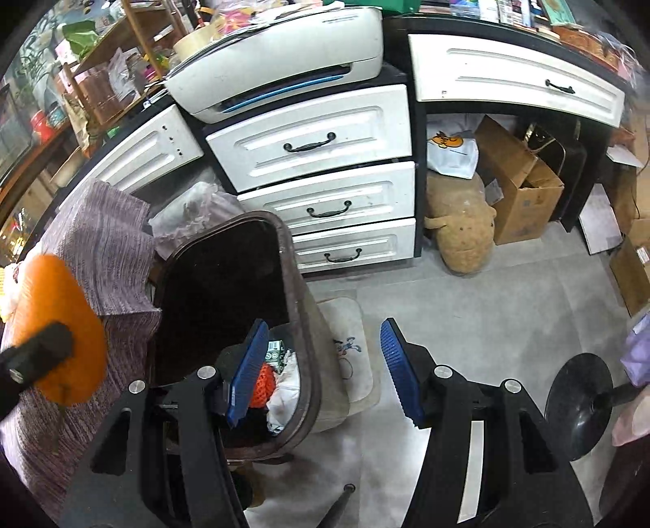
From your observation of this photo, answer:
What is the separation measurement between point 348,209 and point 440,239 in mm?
304

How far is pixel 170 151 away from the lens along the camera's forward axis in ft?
1.479

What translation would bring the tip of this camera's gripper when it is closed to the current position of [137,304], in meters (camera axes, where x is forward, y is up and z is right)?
(0.088, -0.009, -0.210)

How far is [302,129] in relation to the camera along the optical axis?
45.2 centimetres

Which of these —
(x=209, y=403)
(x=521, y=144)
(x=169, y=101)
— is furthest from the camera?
(x=521, y=144)

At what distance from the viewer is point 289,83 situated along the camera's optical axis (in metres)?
0.357

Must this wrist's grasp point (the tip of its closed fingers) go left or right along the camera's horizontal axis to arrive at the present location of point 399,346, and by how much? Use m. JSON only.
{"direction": "right", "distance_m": 0.029}

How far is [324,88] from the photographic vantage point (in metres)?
0.381

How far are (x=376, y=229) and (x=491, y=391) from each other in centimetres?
61.3

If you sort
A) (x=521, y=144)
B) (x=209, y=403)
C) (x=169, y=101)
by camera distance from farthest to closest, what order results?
(x=521, y=144) → (x=169, y=101) → (x=209, y=403)

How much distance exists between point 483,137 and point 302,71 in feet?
2.259

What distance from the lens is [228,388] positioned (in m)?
0.070

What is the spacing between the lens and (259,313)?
49.5cm

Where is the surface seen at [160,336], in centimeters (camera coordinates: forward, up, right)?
(26.3, -9.5, -21.5)

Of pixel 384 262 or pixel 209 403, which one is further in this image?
pixel 384 262

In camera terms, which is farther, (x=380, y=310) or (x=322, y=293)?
(x=322, y=293)

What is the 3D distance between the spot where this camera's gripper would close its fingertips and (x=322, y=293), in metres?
0.722

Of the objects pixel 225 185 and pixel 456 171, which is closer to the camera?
pixel 225 185

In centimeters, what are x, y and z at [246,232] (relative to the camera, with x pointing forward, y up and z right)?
(34.0, 4.3, -11.3)

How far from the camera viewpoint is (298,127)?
44.9 cm

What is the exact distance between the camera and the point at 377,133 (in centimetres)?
45.6

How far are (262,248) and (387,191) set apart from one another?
0.347 m

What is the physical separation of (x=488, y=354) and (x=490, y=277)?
0.266 metres

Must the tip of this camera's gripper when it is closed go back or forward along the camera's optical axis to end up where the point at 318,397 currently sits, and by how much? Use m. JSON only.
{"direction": "forward", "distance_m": 0.055}

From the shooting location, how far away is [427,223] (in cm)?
68.7

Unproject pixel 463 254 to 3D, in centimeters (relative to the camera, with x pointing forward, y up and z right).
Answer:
(66.0, 2.5, 40.6)

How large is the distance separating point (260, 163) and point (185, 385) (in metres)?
0.533
